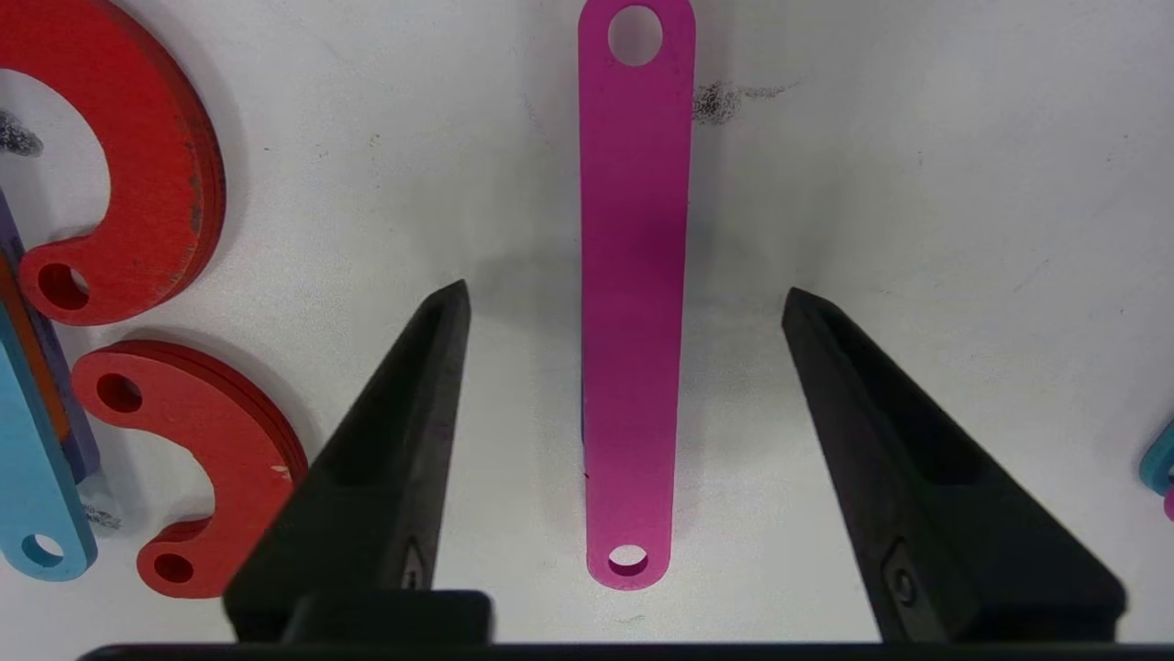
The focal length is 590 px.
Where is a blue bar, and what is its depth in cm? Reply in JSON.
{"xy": [32, 459], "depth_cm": 13.2}
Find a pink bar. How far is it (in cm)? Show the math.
Position in the image: (634, 302)
Opposite edges: (581, 295), (683, 295)
Size in the image = 683 - 581 = 102 px
Physical size: about 2.0 cm
Distance = focal length * physical size / size in the image = 590 * 2.0 / 102 = 11.6 cm
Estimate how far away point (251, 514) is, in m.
0.142
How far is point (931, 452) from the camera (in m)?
0.082
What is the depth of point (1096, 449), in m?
0.141
